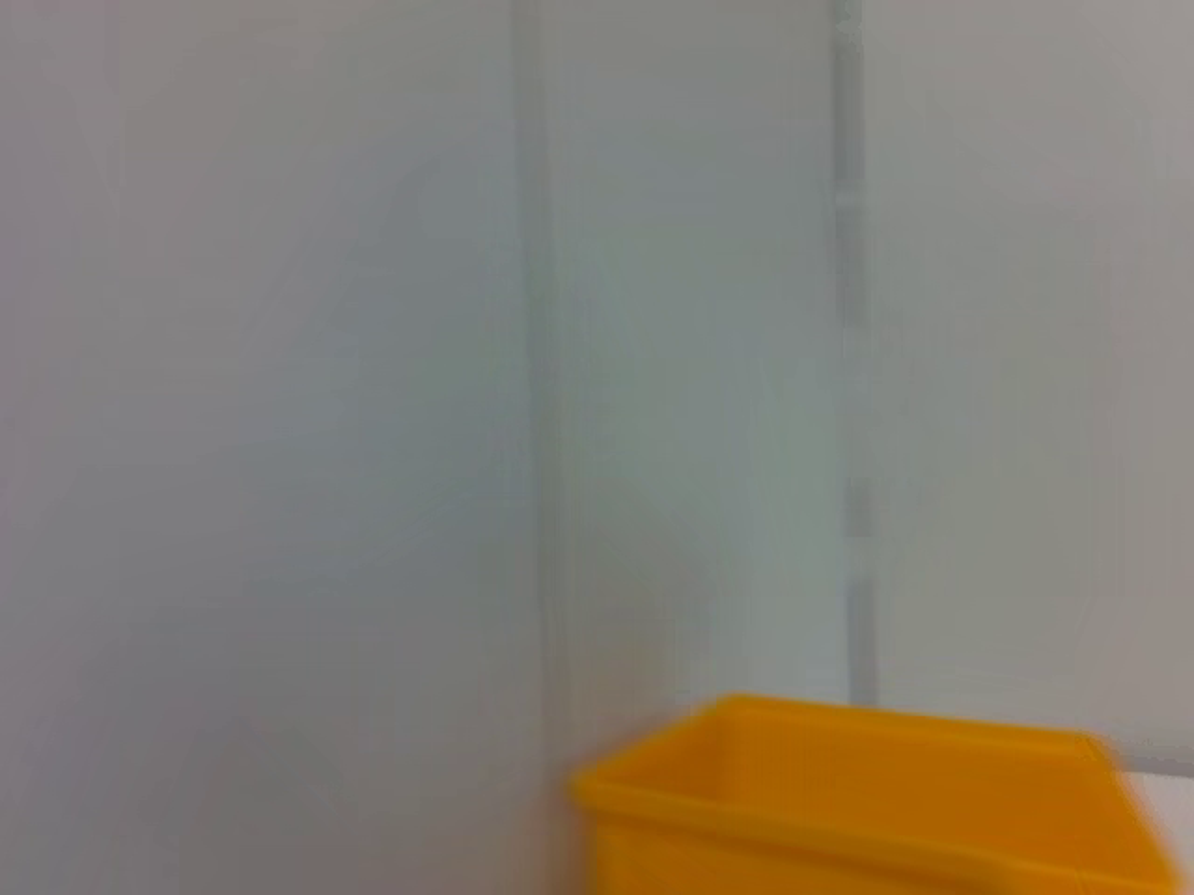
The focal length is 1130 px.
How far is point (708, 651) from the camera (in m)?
0.661
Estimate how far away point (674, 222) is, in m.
0.619
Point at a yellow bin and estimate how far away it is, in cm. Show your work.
Location: (984, 830)
Edges: (575, 795), (1129, 795)
Apparent size = 1129 - 575 = 554 px
Physical size: about 23.8 cm
Distance from the camera = focal length * physical size / apparent size = 1130 * 23.8 / 554 = 48.5 cm
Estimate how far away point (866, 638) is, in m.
0.852
